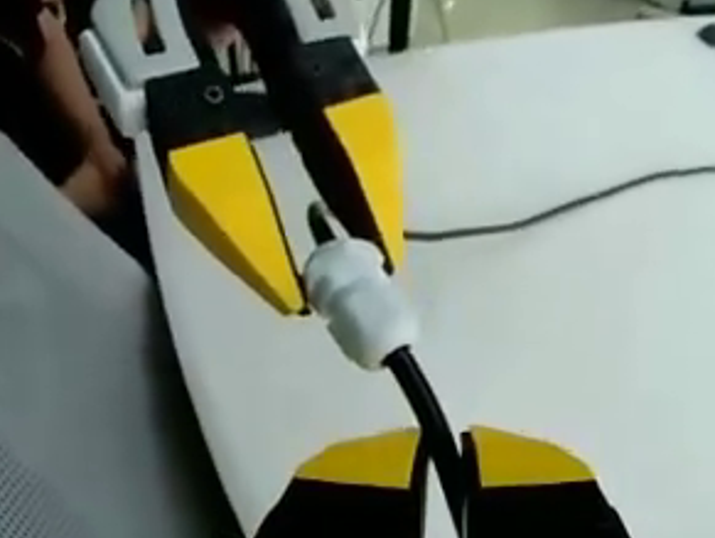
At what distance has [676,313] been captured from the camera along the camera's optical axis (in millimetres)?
353

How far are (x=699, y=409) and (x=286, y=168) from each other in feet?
1.280

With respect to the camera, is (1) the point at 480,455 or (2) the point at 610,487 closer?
(1) the point at 480,455

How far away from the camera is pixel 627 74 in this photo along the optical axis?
605 millimetres

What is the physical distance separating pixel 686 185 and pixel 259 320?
430 mm

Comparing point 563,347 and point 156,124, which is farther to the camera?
point 563,347

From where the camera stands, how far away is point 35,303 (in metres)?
0.260

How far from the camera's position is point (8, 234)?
25.5cm

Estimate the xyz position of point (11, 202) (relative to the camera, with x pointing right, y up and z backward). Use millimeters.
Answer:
(-210, 29, -261)

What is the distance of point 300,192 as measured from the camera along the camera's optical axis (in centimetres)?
43.9

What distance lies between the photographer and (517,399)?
0.316 metres

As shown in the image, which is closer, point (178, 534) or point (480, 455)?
point (480, 455)

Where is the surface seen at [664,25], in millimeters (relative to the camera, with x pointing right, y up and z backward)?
(557, 430, -750)

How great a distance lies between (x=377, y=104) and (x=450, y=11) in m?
2.824

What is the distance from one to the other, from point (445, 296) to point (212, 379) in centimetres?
17.3

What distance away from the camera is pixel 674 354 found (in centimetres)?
32.9

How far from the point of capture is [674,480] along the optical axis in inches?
10.54
